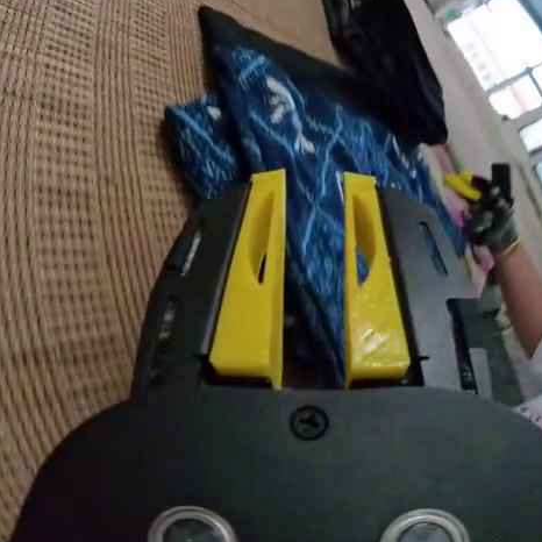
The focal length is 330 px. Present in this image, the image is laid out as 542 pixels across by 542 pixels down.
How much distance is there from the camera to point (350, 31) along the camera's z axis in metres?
0.587

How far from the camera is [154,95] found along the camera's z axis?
0.886 feet

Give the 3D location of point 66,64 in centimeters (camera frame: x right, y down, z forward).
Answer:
(-17.4, -14.9, 20.3)

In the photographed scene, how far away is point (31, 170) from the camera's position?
0.183 metres

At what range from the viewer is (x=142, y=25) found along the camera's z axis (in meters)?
0.265

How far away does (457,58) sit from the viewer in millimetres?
1335

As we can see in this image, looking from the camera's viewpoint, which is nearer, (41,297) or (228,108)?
(41,297)

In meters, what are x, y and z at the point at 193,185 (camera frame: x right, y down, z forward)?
(-0.068, -0.071, 0.276)

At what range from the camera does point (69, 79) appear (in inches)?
8.09

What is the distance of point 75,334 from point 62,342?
0.034ft

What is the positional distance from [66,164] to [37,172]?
23mm

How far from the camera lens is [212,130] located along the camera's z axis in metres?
0.278

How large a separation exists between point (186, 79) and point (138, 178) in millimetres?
139

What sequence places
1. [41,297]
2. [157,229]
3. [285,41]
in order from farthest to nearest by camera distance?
[285,41] > [157,229] > [41,297]

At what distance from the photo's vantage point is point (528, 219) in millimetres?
1387

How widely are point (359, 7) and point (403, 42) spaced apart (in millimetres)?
137

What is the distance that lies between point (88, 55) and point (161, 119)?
0.089 meters

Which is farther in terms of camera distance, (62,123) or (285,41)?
(285,41)

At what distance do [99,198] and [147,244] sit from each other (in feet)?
0.162

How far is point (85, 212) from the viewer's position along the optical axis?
0.211 metres

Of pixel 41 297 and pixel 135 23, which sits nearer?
pixel 41 297

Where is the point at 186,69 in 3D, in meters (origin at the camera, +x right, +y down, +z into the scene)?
(-0.100, -0.211, 0.306)

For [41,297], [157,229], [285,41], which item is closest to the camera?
[41,297]
